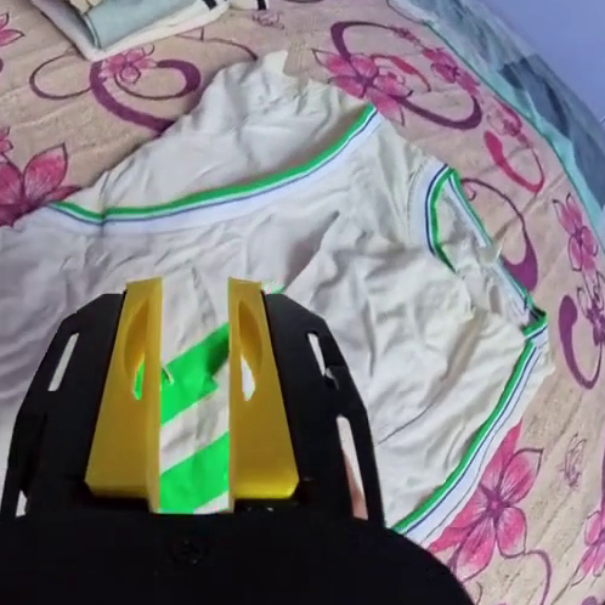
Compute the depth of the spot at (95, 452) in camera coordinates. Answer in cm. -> About 5.6 centimetres from the camera.
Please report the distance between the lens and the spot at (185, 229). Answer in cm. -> The depth is 23.2 centimetres.
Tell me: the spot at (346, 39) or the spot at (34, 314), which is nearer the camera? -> The spot at (34, 314) is nearer.
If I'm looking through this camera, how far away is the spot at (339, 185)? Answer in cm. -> Approximately 28.5 centimetres.
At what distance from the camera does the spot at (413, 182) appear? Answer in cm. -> Close to 30.9 centimetres.
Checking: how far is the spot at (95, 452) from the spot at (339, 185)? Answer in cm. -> Best guess: 27.3 centimetres.
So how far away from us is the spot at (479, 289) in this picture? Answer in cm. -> That's 30.3 centimetres.
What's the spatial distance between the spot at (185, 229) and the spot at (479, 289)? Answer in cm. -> Around 26.1 centimetres, point to point.
